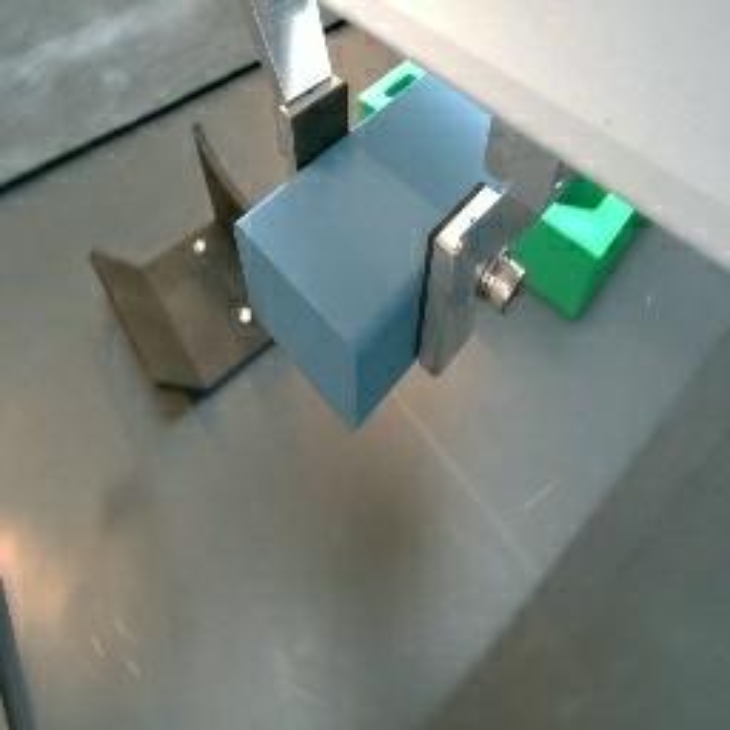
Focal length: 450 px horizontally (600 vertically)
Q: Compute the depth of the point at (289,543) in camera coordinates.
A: The camera is 26.3 centimeters from the point at (289,543).
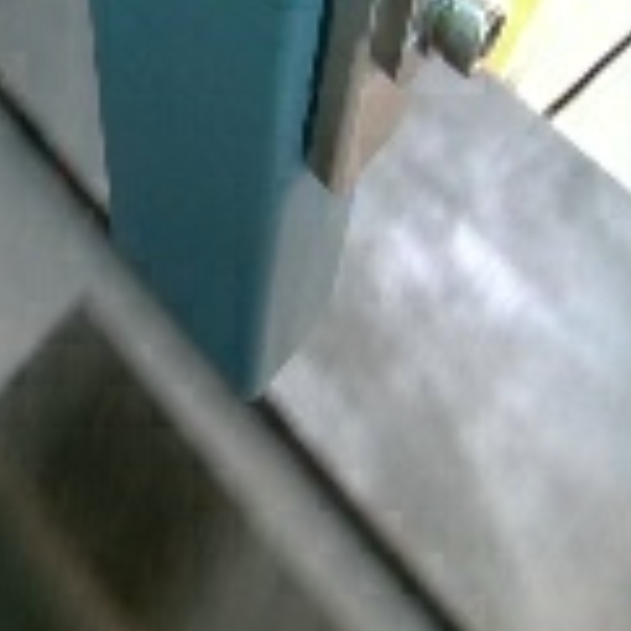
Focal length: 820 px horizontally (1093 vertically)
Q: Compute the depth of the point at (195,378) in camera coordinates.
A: The camera is 34.6 centimeters from the point at (195,378).
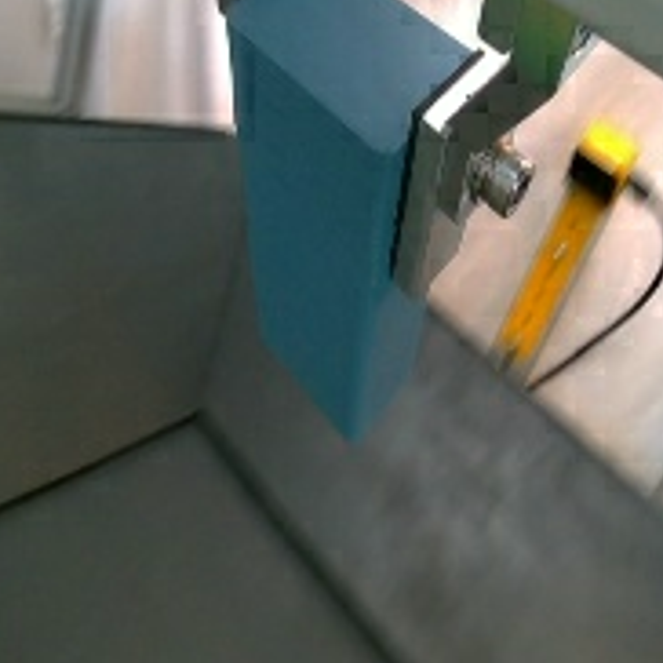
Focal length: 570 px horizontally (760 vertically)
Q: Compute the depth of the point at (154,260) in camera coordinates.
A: The camera is 50.6 centimeters from the point at (154,260).
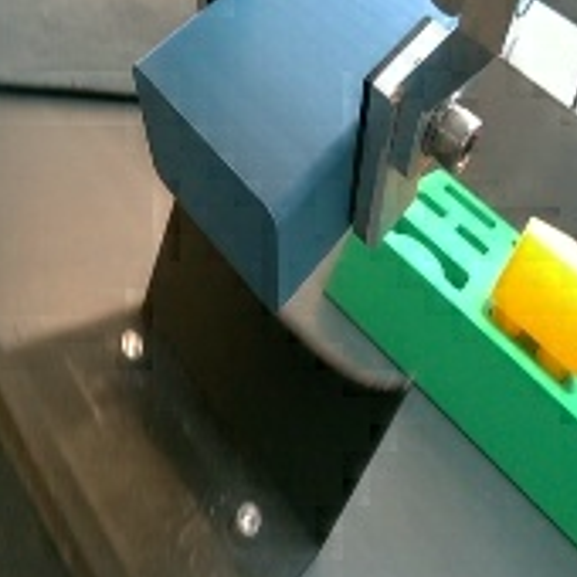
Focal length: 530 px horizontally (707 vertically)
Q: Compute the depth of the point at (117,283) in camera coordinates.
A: The camera is 27.2 centimeters from the point at (117,283).
